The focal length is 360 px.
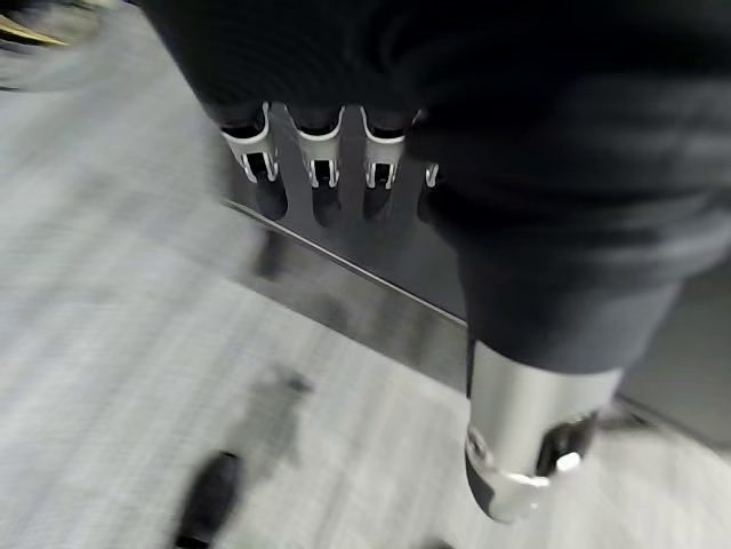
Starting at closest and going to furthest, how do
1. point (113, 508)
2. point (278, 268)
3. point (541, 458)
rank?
point (541, 458) → point (113, 508) → point (278, 268)

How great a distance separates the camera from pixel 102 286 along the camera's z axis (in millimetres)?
602

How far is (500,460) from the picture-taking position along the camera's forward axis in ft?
0.525

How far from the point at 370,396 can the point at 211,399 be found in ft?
0.855

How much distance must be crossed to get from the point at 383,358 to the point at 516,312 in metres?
0.549

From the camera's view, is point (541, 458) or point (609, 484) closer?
point (541, 458)

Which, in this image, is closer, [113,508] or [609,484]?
[113,508]

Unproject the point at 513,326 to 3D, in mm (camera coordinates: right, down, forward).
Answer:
(46, 10, 117)

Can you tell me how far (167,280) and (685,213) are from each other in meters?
0.698

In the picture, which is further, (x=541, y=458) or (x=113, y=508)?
(x=113, y=508)

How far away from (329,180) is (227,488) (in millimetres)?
546

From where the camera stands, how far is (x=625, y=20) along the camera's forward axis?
45 mm

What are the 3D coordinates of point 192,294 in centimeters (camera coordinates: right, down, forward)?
(-31.4, -0.2, 62.3)

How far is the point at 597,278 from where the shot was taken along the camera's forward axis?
0.067 metres

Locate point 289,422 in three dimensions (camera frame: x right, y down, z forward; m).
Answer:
(-0.137, 0.209, 0.587)

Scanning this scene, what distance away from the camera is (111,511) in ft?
1.642

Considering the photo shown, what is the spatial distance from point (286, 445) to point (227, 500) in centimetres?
10.8

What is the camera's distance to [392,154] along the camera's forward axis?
0.140 meters

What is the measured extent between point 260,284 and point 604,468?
2.468 feet

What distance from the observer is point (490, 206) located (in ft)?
0.232

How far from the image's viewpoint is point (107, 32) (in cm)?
81.0

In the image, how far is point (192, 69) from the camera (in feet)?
0.267

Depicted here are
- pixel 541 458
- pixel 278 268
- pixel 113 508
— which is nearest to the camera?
pixel 541 458
